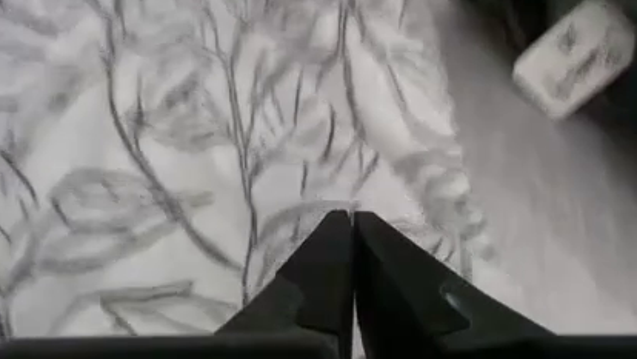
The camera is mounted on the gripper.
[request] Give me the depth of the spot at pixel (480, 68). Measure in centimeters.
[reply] About 25.7 cm.
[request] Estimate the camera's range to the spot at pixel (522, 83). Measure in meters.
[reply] About 0.253 m.
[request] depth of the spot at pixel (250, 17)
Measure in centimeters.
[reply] About 24.2 cm.
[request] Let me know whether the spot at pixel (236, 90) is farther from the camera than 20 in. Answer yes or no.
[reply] No.
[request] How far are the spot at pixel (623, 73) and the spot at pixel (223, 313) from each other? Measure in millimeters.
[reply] About 201 mm.
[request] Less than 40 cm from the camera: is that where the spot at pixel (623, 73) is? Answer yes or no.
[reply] Yes.
